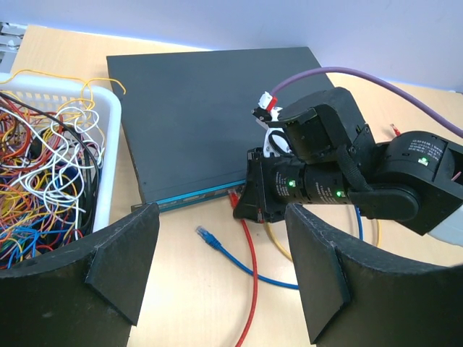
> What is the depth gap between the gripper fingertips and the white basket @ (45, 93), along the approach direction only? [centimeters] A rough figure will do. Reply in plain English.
In the gripper's forward direction, the gap from the tips to the white basket @ (45, 93) measures 23 centimeters.
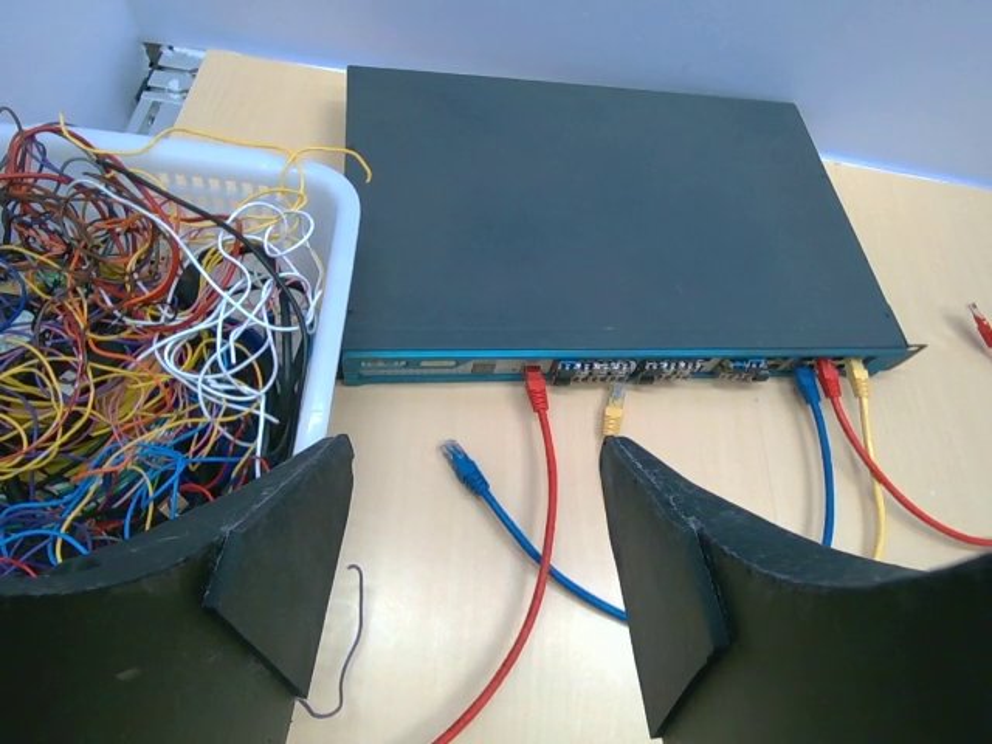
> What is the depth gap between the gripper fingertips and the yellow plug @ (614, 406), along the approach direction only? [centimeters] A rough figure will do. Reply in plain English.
In the gripper's forward direction, the gap from the tips to the yellow plug @ (614, 406) measures 18 centimeters.
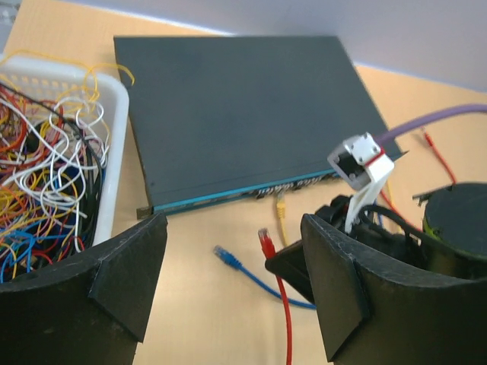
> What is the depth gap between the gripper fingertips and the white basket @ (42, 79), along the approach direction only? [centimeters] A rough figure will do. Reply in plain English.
In the gripper's forward direction, the gap from the tips to the white basket @ (42, 79) measures 22 centimeters.
